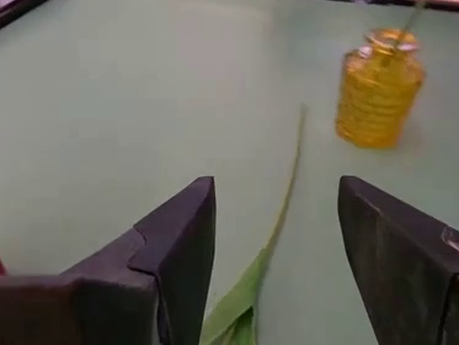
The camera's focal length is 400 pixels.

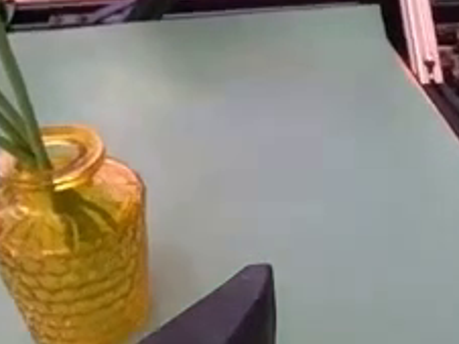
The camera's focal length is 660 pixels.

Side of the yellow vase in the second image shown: left.
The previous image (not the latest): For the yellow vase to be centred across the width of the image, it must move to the left.
